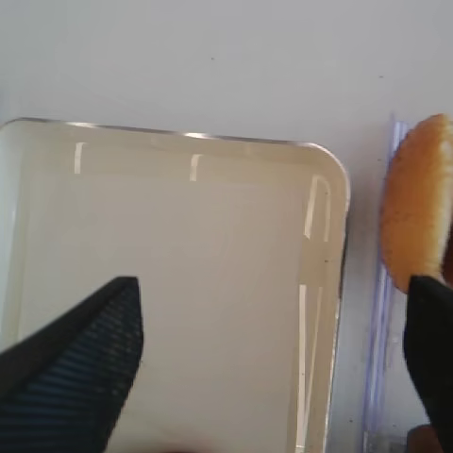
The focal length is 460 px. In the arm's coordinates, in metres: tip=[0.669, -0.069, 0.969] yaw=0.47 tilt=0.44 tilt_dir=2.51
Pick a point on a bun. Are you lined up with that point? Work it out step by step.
Bun: pixel (417, 207)
Going straight down, the gripper lands at: (328, 255)
Error right in the picture ~ 0.045 m
Error up in the picture ~ 0.029 m
Picture right, in the arm's axes = (cos(yaw), sin(yaw)) = (cos(0.47), sin(0.47)) = (0.892, 0.453)
Picture up, in the arm's axes = (-sin(yaw), cos(yaw)) = (-0.453, 0.892)
Move = error right * picture right + error up * picture up = 0.045 * (0.892, 0.453) + 0.029 * (-0.453, 0.892) = (0.027, 0.046) m
Target = tip + move = (0.669, -0.069) + (0.027, 0.046) = (0.696, -0.023) m
Distance to move = sqrt(0.027**2 + 0.046**2) = 0.053 m
Lined up (within 0.02 m)? 0.053 >= 0.02, so no
